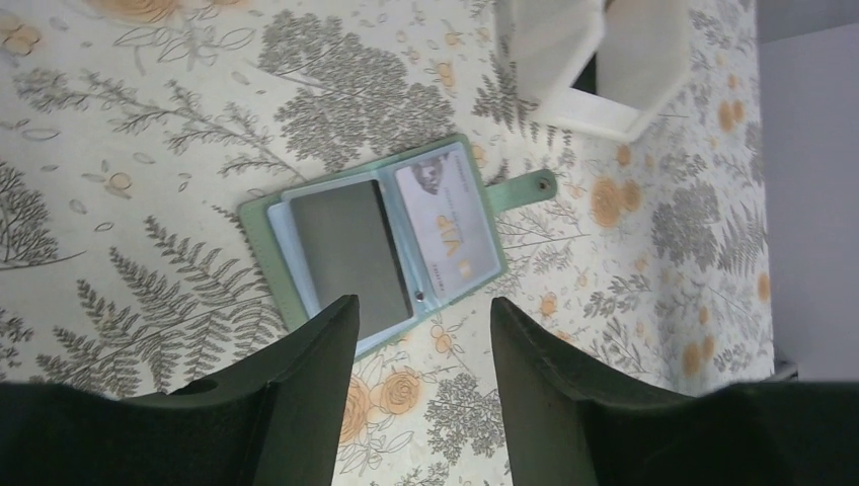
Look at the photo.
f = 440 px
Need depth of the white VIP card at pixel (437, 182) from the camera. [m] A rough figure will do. 0.28 m from the camera.
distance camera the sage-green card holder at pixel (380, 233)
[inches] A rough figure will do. About 10 in from the camera.
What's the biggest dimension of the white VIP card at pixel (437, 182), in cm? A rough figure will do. Roughly 9 cm.
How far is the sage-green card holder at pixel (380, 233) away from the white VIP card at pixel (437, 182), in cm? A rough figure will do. About 5 cm.
